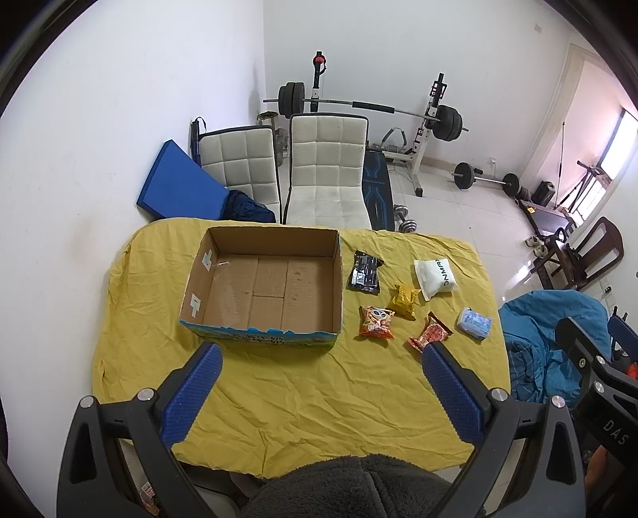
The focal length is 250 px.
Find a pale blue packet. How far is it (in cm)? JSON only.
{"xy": [473, 321], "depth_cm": 51.9}
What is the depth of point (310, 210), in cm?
117.3
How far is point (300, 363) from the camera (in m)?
0.497
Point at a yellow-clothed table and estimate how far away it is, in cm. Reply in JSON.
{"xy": [303, 398], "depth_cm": 45.5}
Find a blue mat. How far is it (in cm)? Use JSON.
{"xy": [175, 191], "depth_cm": 76.2}
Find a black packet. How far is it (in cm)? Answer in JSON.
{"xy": [364, 273], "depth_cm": 61.7}
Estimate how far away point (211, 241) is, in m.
0.573
